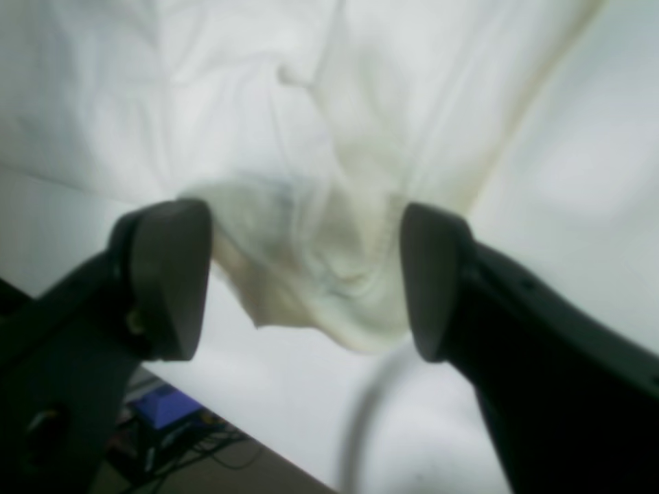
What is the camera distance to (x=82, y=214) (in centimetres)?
24.9

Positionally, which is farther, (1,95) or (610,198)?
(1,95)

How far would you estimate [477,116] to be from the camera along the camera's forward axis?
14.2cm

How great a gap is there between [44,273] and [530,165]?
1.065 ft

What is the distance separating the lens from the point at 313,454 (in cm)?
19.7

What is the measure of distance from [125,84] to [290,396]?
19.1cm

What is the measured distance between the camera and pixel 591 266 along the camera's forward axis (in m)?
0.142

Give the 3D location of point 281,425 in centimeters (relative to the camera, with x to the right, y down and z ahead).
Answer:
(-2.7, 9.7, 20.3)

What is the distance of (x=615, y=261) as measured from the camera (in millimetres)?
139

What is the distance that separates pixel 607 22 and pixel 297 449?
0.222 m

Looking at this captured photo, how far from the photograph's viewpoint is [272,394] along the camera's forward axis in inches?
8.06

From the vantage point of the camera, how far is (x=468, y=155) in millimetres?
146

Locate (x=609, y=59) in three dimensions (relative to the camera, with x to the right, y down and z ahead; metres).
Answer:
(0.091, -0.061, 0.128)

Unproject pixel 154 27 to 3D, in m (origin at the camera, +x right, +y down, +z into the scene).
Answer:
(-0.090, -0.112, 0.185)

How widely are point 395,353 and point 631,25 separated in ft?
0.480

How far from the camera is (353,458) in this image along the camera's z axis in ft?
0.626

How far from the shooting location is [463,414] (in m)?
0.171

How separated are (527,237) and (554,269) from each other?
15 millimetres

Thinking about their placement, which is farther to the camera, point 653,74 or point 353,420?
point 353,420

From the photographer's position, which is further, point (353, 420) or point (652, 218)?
point (353, 420)
